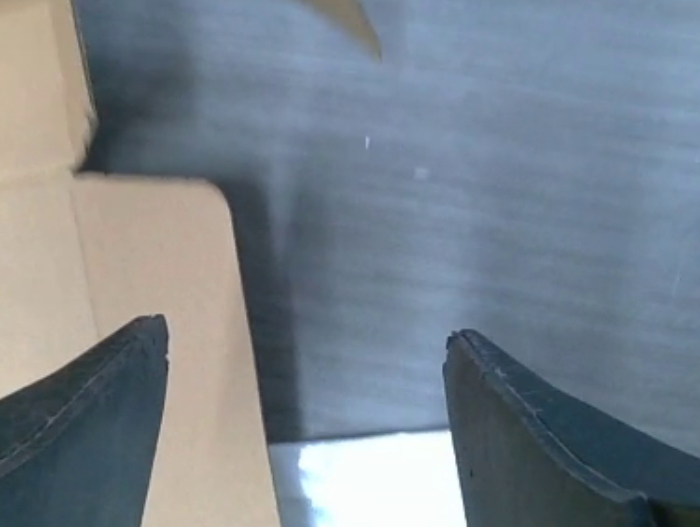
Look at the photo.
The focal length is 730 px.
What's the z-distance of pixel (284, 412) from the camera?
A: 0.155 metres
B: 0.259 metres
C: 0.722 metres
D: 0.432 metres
B
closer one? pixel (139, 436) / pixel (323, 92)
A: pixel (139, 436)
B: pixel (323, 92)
A
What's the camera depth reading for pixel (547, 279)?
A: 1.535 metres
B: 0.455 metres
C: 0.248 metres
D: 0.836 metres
C
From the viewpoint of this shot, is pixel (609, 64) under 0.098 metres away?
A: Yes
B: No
B
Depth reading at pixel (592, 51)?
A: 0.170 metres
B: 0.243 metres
B
